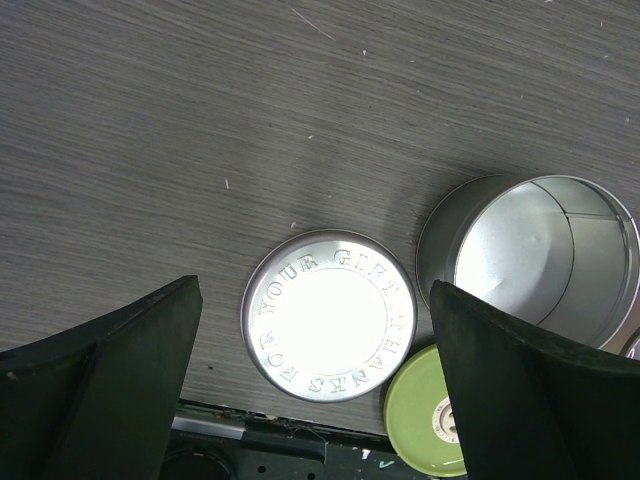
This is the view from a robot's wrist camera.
What's the steel lid at column 328, row 315's width (mm)?
129 millimeters.
